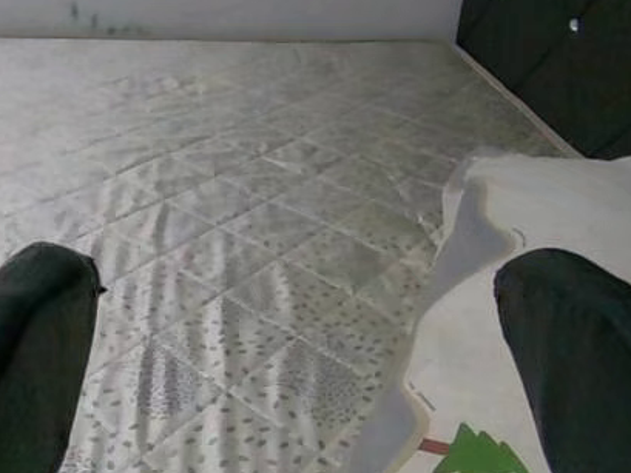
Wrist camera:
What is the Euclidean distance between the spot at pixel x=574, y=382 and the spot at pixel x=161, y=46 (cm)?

129.4 centimeters

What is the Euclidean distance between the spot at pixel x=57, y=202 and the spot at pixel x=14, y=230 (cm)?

7.1 centimeters

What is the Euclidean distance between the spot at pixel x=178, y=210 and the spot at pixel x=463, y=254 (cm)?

37.7 centimeters

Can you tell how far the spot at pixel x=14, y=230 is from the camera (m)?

0.709 meters

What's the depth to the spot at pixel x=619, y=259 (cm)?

48.2 centimeters

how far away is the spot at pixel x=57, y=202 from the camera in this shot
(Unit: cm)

76.3 centimeters

